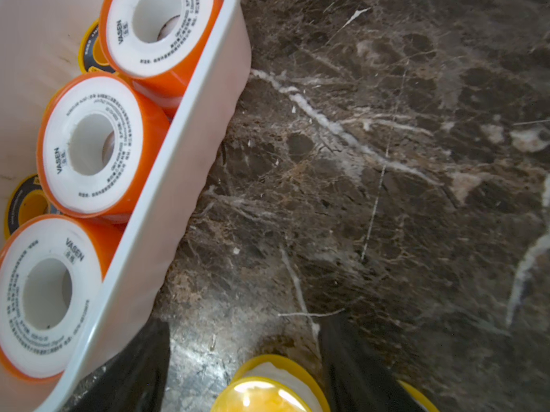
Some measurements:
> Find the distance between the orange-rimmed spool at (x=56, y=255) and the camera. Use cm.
13.3
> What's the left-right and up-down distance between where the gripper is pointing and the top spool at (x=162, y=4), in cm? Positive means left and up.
[4.8, 10.3]
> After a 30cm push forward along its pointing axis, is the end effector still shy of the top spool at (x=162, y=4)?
No.
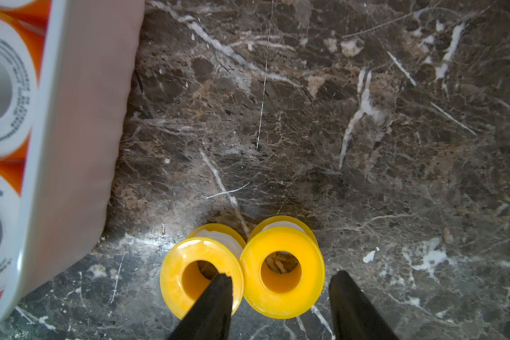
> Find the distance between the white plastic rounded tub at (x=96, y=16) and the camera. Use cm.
11.0
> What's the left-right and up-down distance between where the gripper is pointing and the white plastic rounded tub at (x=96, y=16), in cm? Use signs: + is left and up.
[9.8, 10.2]
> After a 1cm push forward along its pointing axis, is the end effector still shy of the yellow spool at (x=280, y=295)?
Yes.
